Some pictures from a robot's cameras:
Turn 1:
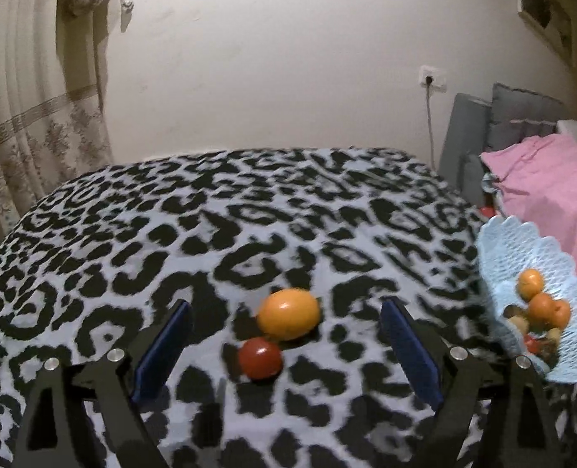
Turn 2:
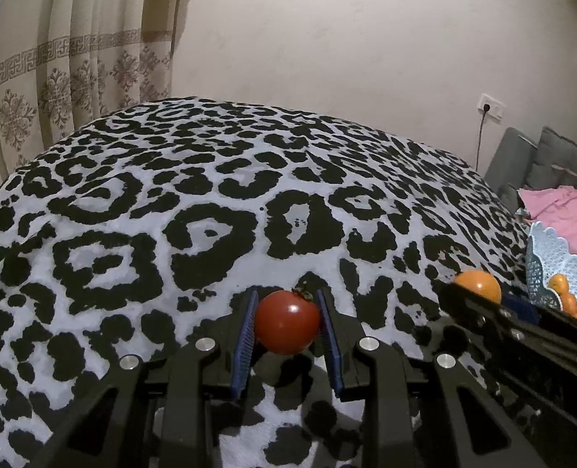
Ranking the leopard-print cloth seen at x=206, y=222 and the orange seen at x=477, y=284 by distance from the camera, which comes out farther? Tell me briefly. Probably the leopard-print cloth.
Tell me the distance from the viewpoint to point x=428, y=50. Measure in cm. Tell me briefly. That's 77.7 cm.
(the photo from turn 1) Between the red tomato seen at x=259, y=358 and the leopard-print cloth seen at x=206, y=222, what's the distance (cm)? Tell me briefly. 17.0 cm or so.
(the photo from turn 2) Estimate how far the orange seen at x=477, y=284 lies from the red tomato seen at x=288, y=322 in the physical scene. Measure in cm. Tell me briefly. Straight line: 11.6 cm.
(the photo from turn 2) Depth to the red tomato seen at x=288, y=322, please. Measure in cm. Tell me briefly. Roughly 9.9 cm.
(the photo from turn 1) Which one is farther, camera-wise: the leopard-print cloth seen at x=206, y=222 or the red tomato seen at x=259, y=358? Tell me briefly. The leopard-print cloth is the farther one.
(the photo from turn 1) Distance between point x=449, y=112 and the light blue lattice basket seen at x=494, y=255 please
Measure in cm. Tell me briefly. It comes to 123.2 cm.
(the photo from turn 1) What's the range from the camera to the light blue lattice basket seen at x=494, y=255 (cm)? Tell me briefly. Roughly 22.7 cm from the viewpoint.
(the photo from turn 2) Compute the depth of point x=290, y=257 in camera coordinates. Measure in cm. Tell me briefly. Maybe 18.7 cm.
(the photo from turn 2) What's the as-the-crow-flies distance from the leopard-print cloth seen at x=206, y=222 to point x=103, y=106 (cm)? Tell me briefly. Best guess: 78.4 cm.
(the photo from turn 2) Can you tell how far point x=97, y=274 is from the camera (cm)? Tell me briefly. 13.9 cm from the camera.
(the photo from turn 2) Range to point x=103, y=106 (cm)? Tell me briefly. 59.9 cm from the camera.
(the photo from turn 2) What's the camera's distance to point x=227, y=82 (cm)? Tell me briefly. Estimated at 96.9 cm.
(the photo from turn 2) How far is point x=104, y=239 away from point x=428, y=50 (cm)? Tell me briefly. 126.0 cm
